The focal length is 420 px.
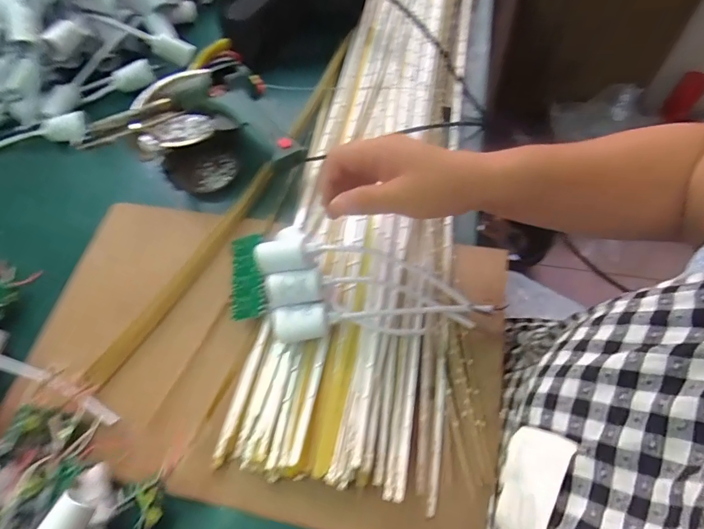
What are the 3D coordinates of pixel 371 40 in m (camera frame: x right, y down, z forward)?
(0.026, -0.300, 0.564)

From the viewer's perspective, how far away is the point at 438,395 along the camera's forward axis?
13.81 inches

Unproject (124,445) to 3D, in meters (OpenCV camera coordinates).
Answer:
(-0.193, 0.153, 0.360)

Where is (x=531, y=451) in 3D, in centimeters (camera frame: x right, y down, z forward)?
(9.7, 10.1, 22.7)

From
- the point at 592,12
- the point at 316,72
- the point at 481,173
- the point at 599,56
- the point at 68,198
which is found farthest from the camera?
the point at 599,56

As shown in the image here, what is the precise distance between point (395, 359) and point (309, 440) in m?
0.094

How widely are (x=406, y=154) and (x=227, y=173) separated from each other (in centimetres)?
27.0

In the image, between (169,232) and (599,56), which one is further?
(599,56)

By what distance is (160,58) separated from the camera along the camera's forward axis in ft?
1.898

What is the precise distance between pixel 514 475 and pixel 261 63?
0.563 m

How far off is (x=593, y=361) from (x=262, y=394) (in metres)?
0.246

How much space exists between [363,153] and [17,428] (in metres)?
0.342

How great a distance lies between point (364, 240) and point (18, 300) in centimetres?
36.1

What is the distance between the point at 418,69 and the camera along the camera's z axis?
511 mm

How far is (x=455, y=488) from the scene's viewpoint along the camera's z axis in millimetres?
312

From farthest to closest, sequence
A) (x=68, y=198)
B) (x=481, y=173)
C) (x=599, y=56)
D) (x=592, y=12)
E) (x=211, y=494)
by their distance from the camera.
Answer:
(x=599, y=56) → (x=592, y=12) → (x=68, y=198) → (x=211, y=494) → (x=481, y=173)

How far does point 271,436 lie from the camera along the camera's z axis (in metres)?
0.338

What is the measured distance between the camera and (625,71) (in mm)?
1294

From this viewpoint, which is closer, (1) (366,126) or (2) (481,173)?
(2) (481,173)

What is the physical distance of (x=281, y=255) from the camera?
0.349 meters

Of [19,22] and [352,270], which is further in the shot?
[19,22]

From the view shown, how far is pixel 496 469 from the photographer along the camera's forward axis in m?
0.319

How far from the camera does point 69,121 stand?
0.525 m
